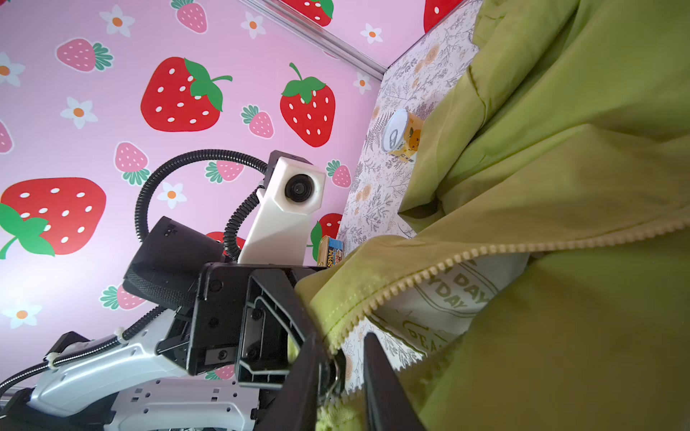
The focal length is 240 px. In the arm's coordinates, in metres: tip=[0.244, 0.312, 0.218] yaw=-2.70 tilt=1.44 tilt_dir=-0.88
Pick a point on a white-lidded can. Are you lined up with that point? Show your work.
White-lidded can: pixel (401, 133)
Going straight down, the gripper lands at: (341, 349)
Gap right in the image ≈ -0.024 m, ignoring height (the point only appears right of the landing spot because of the viewpoint)
Gap up in the image ≈ 0.337 m
Image right, in the arm's axes = (cos(yaw), sin(yaw)) = (cos(-2.70), sin(-2.70)) = (-0.904, -0.427)
Image up, in the arm's axes = (-sin(yaw), cos(yaw)) = (0.427, -0.904)
Move = gap right * image right + gap up * image up = -0.024 * (-0.904, -0.427) + 0.337 * (0.427, -0.904) = (0.166, -0.294) m
Target = tip + move = (0.244, 0.312) + (0.166, -0.294) = (0.410, 0.018) m
Distance to move = sqrt(0.166^2 + (-0.294)^2) = 0.338 m
Lined up (within 0.02 m)? 0.338 >= 0.02, so no
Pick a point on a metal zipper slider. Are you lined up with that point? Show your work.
Metal zipper slider: pixel (334, 374)
Going straight down, the gripper lands at: (341, 349)
Gap right in the image ≈ -0.018 m
Gap up in the image ≈ -0.004 m
Image right, in the arm's axes = (cos(yaw), sin(yaw)) = (cos(-2.70), sin(-2.70)) = (-0.904, -0.427)
Image up, in the arm's axes = (-sin(yaw), cos(yaw)) = (0.427, -0.904)
Move = gap right * image right + gap up * image up = -0.018 * (-0.904, -0.427) + (-0.004) * (0.427, -0.904) = (0.015, 0.011) m
Target = tip + move = (0.244, 0.312) + (0.015, 0.011) = (0.259, 0.323) m
Distance to move = sqrt(0.015^2 + 0.011^2) = 0.019 m
Lined up (within 0.02 m)? 0.019 < 0.02, so yes
